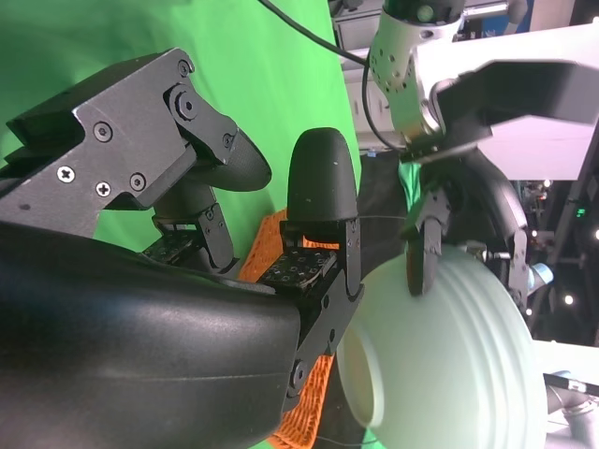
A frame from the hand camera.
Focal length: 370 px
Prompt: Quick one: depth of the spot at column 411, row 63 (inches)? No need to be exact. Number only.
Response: 11

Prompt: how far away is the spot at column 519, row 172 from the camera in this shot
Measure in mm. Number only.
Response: 2384

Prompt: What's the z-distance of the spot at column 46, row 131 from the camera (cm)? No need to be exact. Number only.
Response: 9

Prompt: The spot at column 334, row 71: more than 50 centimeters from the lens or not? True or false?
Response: true

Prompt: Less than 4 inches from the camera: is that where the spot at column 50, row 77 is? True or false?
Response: false

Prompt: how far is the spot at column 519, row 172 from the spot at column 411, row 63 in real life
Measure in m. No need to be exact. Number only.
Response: 2.49

